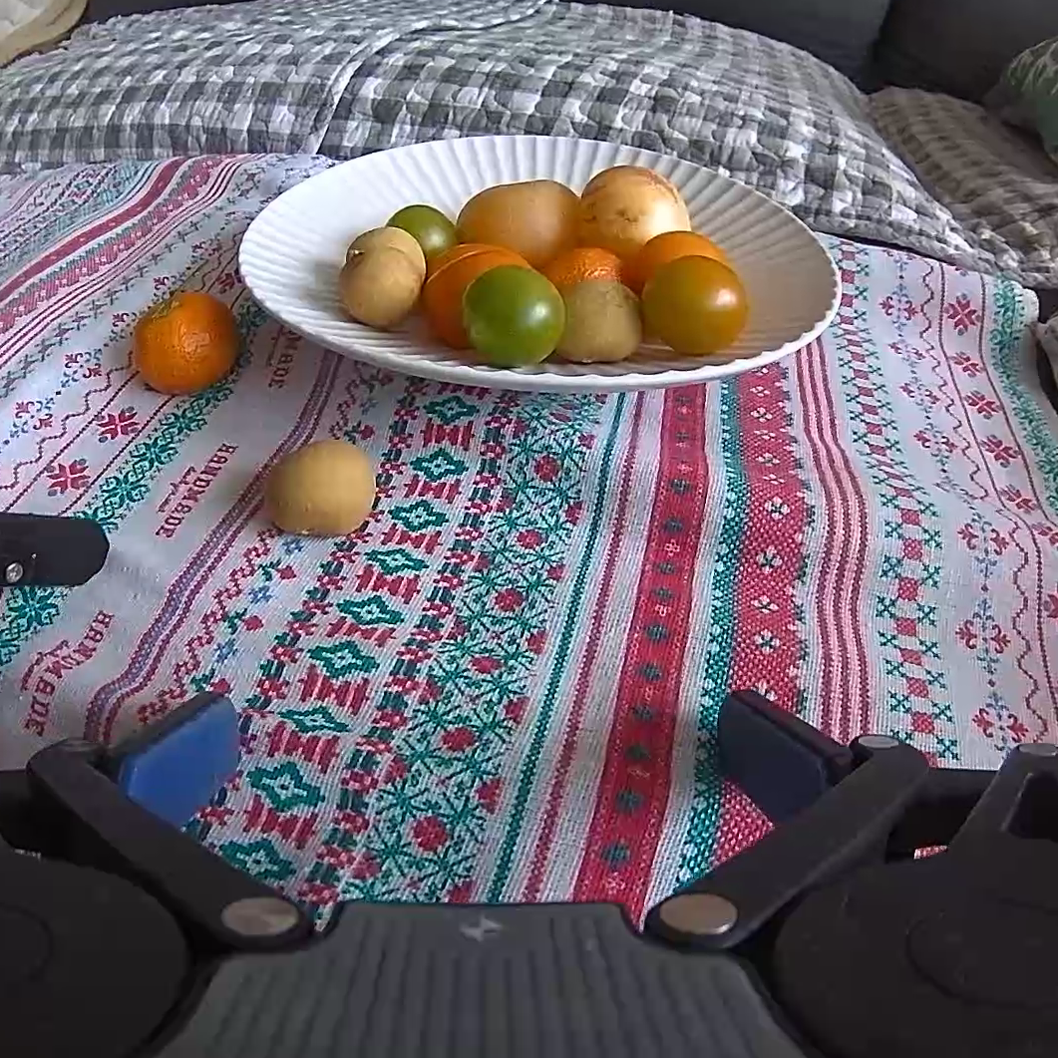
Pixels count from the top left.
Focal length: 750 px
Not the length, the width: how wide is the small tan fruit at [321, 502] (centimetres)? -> 3.0 centimetres
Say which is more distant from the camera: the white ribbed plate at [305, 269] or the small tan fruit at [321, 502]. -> the white ribbed plate
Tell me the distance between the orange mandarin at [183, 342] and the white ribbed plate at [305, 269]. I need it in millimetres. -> 50 millimetres
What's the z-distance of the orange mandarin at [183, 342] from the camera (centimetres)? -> 22.9 centimetres
